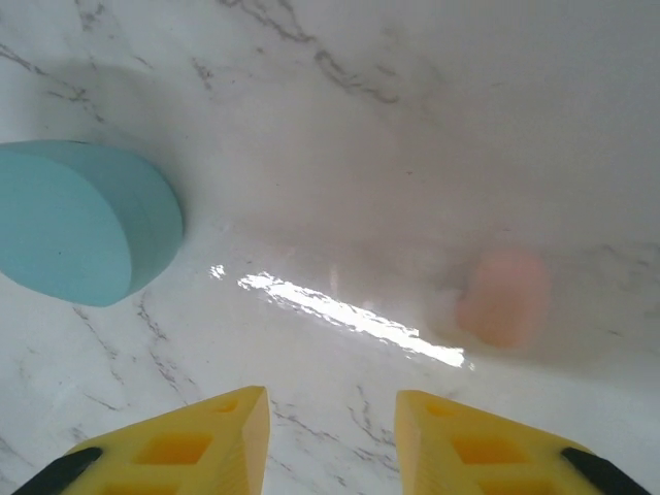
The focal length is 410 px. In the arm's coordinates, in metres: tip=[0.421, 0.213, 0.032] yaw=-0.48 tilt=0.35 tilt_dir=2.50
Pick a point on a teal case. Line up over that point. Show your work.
Teal case: pixel (93, 222)
Spot straight below the gripper: (359, 350)
Offset right in the picture ≈ -0.057 m
Offset up in the picture ≈ 0.039 m
Picture right, in the arm's axes = (cos(yaw), sin(yaw)) = (cos(-0.48), sin(-0.48)) = (0.887, -0.462)
Picture up, in the arm's axes = (-sin(yaw), cos(yaw)) = (0.462, 0.887)
Move = offset right × picture right + offset up × picture up = -0.057 × (0.887, -0.462) + 0.039 × (0.462, 0.887) = (-0.033, 0.061) m
New position = tip + move = (0.421, 0.213) + (-0.033, 0.061) = (0.388, 0.274) m
Length of the move = √((-0.033)² + 0.061²) = 0.069 m
Lined up to begin with (within 0.02 m)? 0.069 ≥ 0.02, so no
